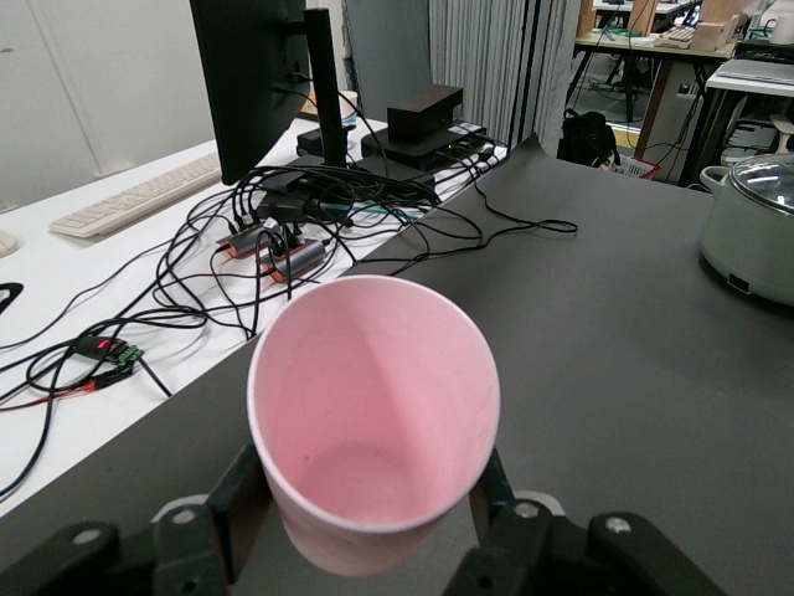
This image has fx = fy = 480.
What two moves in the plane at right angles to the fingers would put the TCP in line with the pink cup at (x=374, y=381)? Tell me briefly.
0.0 cm right and 3.2 cm up, roughly.
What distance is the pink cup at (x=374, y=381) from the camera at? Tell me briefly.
Roughly 17.7 cm from the viewpoint.
